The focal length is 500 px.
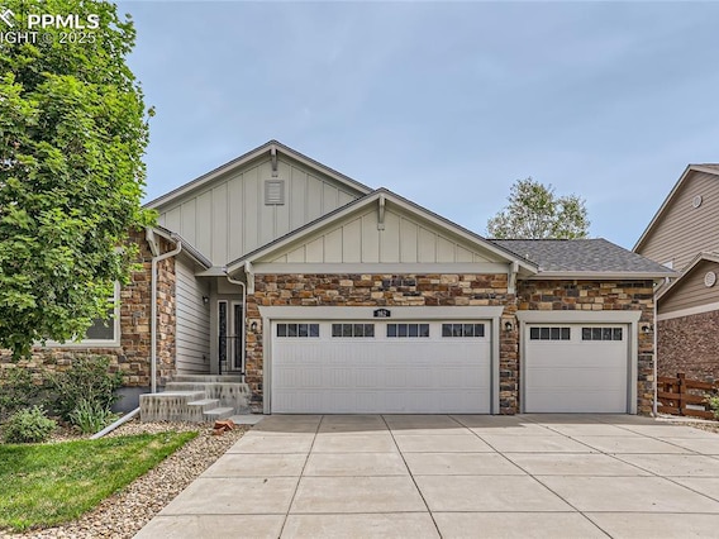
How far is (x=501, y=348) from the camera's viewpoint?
10.6 m

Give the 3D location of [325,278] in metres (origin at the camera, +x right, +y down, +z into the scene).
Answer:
(-0.72, 0.20, 10.52)

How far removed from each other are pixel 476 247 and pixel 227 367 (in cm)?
755

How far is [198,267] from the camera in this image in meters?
12.7

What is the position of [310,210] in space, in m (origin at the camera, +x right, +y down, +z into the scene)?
(-1.40, -1.67, 14.15)

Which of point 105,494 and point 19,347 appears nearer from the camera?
point 105,494

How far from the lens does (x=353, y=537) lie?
3.98m

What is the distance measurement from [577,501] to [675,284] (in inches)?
579

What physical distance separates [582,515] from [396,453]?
2.77m

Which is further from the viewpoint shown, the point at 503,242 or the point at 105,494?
the point at 503,242

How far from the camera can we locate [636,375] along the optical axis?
1092 cm

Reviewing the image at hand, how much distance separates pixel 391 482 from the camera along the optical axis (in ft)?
17.7

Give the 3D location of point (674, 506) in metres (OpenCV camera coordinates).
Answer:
(2.94, 2.22, 4.76)

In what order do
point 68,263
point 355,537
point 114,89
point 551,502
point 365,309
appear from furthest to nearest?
point 365,309, point 114,89, point 68,263, point 551,502, point 355,537

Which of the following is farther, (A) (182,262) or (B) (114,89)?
(A) (182,262)

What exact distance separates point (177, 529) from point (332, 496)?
149cm

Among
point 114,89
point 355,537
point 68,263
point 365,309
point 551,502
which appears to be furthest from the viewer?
point 365,309

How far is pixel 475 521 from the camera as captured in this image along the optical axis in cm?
430

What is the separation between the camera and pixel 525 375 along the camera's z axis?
10.9 metres

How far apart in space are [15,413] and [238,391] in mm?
3948

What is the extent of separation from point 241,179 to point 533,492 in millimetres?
11462

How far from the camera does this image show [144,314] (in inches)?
395

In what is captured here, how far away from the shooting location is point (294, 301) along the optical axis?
1048 centimetres
